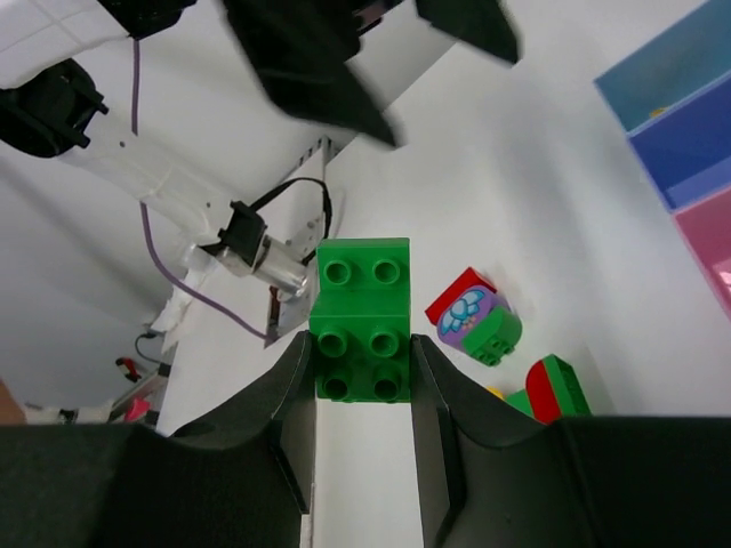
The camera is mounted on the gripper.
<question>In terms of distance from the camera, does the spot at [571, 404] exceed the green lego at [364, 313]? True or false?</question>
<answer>True.</answer>
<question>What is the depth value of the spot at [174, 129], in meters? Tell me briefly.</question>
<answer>The distance from the camera to the spot at [174, 129] is 0.901 m.</answer>
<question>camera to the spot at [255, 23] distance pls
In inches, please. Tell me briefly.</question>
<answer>Along the camera's viewing axis, the spot at [255, 23] is 7.6 in out.</answer>
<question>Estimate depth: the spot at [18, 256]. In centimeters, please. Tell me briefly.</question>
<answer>From the lens, the spot at [18, 256] is about 114.7 cm away.</answer>
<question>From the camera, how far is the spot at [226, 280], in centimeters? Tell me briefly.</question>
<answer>The distance between the lens and the spot at [226, 280] is 97.3 cm.</answer>
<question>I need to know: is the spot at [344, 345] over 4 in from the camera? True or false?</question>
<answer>True.</answer>
